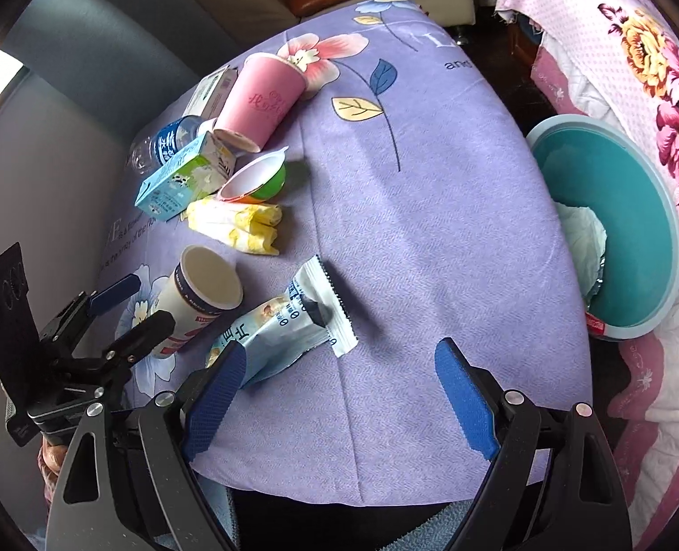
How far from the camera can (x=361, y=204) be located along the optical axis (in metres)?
0.19

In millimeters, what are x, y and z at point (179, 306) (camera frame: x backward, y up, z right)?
(-167, -22, -111)

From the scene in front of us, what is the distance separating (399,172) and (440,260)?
70mm

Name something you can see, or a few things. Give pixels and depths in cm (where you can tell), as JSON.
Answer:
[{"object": "teal round bin", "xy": [634, 225]}, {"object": "pale-blue snack wrapper", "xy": [279, 327], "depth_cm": 15.5}]

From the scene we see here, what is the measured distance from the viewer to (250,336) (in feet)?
0.56

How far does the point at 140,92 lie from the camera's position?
380 mm

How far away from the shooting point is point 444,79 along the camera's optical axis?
7.14 inches

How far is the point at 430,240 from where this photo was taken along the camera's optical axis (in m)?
0.16

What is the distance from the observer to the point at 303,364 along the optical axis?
178 millimetres

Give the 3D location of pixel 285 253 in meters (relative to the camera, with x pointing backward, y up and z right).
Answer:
(-0.202, 0.016, -0.041)

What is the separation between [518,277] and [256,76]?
0.26m

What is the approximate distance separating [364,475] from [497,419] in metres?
0.12

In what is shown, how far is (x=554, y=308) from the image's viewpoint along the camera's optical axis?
12.4cm

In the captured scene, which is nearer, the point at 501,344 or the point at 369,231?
the point at 501,344

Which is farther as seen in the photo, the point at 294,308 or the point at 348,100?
the point at 348,100

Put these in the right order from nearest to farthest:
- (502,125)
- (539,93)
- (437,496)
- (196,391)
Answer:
(196,391), (437,496), (502,125), (539,93)

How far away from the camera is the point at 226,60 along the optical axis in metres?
0.60

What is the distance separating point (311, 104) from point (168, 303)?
22.0cm
